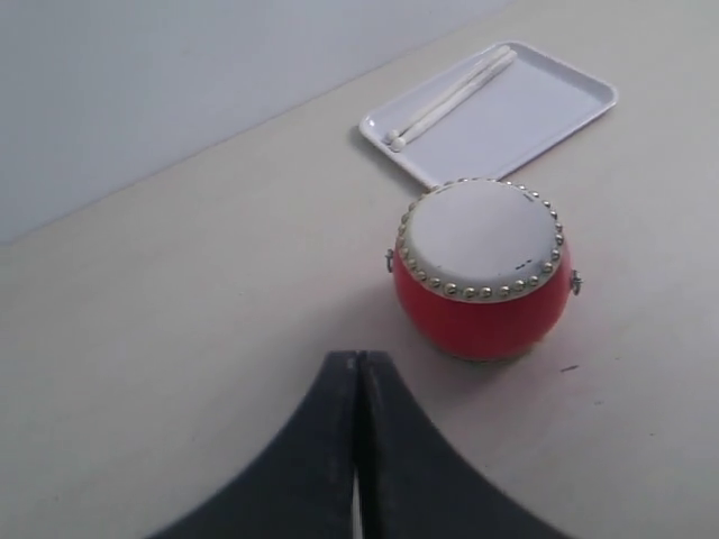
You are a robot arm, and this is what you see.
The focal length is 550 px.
<question>If y increases upward from the bottom of the image, is the y of the drum near (485, 277) minus the y of the pale drumstick near (418, 129) negative or positive?</question>
<answer>negative</answer>
<question>Looking from the bottom of the picture upward, is the pale drumstick near (418, 129) seen later than the drum near (485, 277)?</question>
<answer>yes</answer>
<question>Sharing only one half of the picture, left or right, which half would mostly show the drum near (485, 277)?</question>
<answer>right</answer>
<question>To bring the tray near (543, 100) to the middle of the view, should the viewport pan left or right?</question>
<answer>right</answer>
<question>Starting at the camera, which would the arm touch after the shorter straight move, the pale drumstick near (418, 129) or the drum near (485, 277)?</question>
<answer>the drum</answer>
<question>If this photo were rotated 360 degrees, which side would the tray near (543, 100) be on, left or right?</question>
<answer>right</answer>
